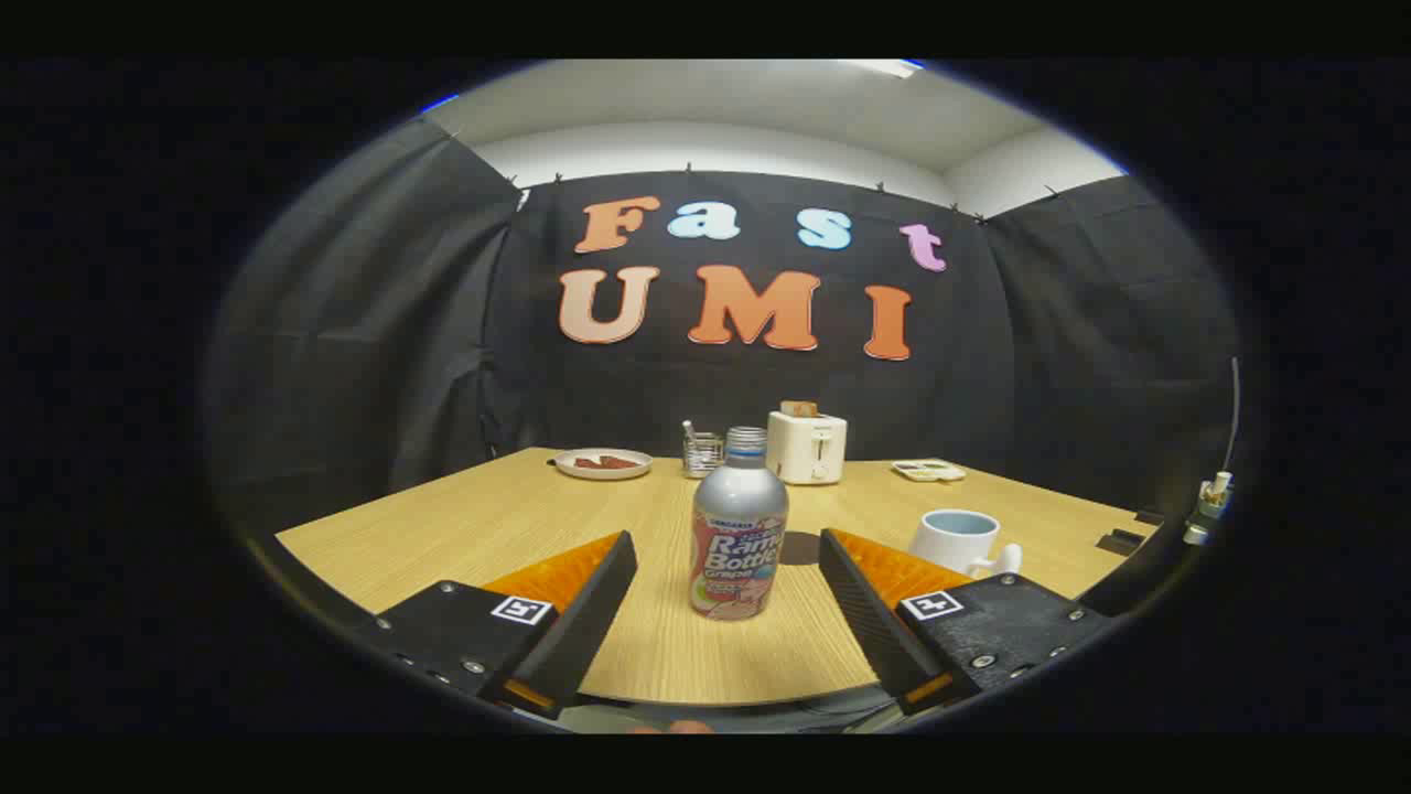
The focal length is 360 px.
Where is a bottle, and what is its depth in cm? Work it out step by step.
Location: (742, 497)
Edges: (692, 520), (784, 526)
Size in pixels = √((784 − 692)² + (526 − 520)²) = 92 px
Actual size ≈ 5.5 cm
Distance = focal length × actual size / size in pixels = 360 × 5.5 / 92 = 21.5 cm
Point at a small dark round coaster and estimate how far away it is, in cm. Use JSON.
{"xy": [800, 544], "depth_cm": 35.5}
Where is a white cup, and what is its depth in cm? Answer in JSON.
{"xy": [948, 538], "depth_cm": 18.8}
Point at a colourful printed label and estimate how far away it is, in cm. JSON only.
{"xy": [736, 544], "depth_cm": 19.6}
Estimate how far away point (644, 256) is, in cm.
85.5
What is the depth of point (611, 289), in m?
0.857
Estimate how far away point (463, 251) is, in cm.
76.0
